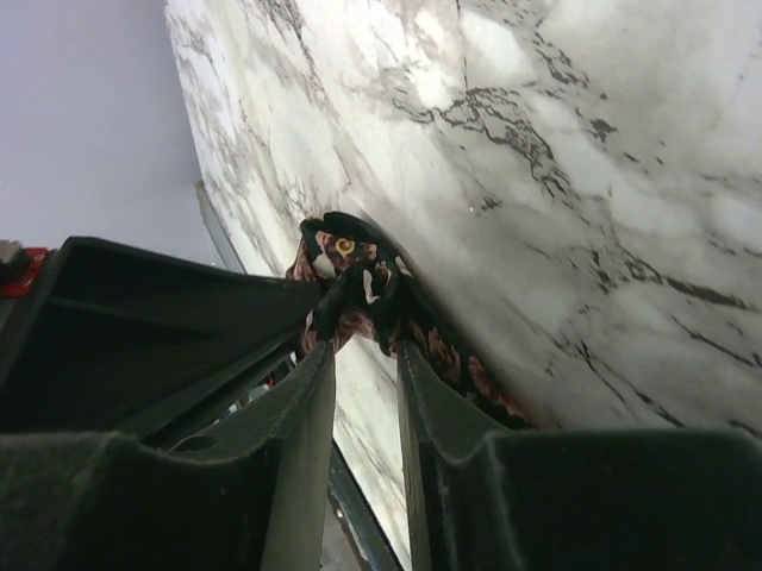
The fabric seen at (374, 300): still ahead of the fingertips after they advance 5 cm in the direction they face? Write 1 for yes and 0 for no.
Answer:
0
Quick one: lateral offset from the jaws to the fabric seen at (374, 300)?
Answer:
Approximately 0.3 cm to the right.
